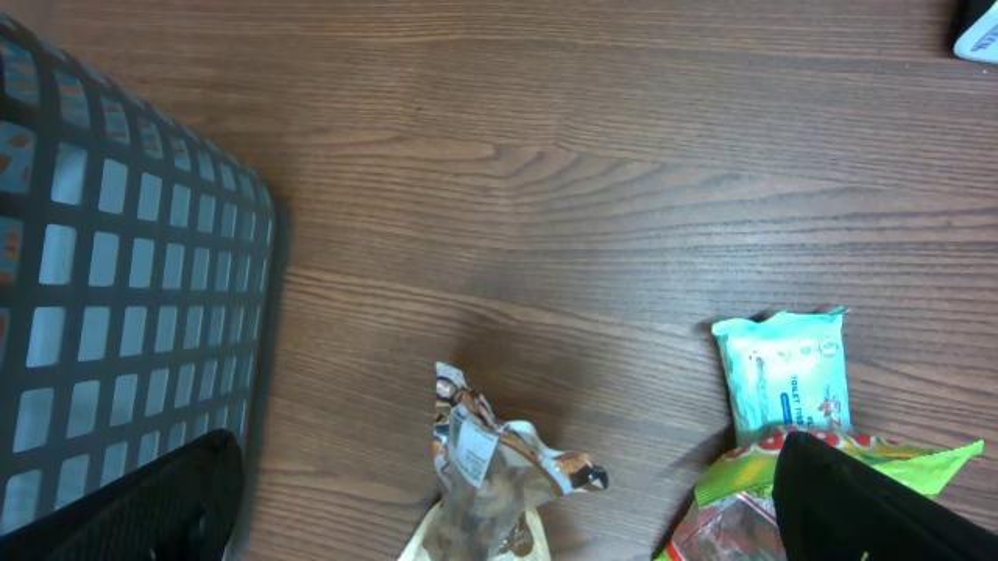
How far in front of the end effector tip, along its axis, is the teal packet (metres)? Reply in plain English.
That'd be 0.201 metres.
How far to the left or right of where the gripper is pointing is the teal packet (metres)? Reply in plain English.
Roughly 0.181 metres to the right for the teal packet.
